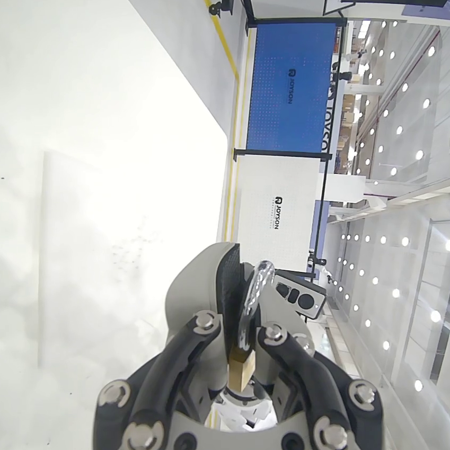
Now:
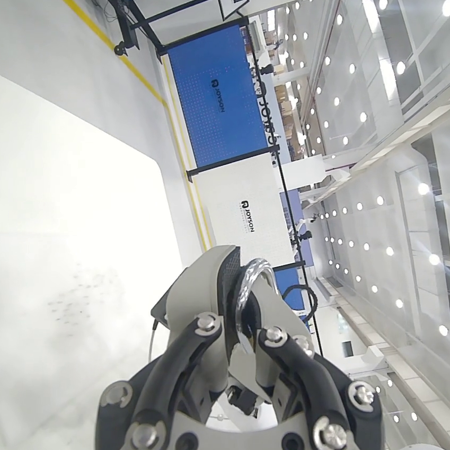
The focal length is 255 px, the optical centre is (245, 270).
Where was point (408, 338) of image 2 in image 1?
[382, 381]
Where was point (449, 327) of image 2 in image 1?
[425, 384]
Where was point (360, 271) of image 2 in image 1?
[360, 301]
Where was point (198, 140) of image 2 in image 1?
[256, 123]
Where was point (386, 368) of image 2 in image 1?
hidden
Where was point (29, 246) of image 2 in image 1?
[114, 187]
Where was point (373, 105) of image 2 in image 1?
[433, 146]
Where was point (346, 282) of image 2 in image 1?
[343, 307]
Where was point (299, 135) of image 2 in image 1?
[350, 151]
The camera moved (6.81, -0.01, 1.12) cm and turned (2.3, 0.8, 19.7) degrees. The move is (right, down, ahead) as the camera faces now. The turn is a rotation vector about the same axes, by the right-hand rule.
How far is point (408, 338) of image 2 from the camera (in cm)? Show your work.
In image 1: (382, 381)
Lens distortion: small
Without the rotation = (382, 381) rotated by (-2.3, -0.8, -19.7) degrees = (411, 339)
Disparity in x = 411 - 408 = 3 px, too small to triangulate
Depth by eye ≈ 527.7 cm
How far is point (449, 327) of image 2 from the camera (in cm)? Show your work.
In image 1: (425, 384)
Lens distortion: too large to triangulate
Depth by eye ≈ 440.7 cm
